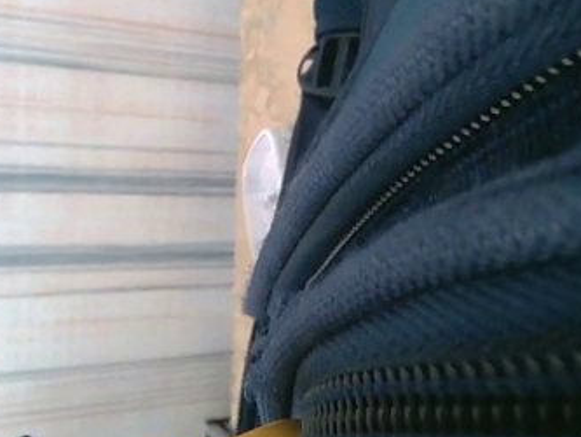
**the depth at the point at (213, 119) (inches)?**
27.9

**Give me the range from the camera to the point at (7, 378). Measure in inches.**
25.5

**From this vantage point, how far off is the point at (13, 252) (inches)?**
25.2

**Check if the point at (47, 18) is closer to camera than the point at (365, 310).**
No

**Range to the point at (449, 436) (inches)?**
2.4

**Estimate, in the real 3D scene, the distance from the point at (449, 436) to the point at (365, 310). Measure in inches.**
0.7

